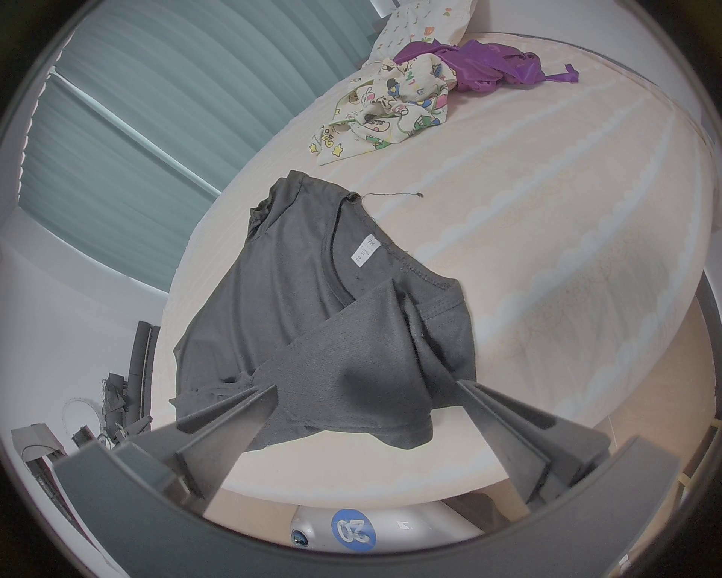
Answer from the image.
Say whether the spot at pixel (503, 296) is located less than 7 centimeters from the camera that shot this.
No
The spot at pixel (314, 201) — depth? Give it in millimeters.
273 millimeters
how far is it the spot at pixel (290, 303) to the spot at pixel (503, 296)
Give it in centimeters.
20.4 centimeters
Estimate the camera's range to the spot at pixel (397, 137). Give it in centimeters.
23.3 centimeters
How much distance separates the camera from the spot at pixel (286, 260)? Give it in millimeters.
250 millimeters
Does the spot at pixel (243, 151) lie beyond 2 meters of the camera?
No
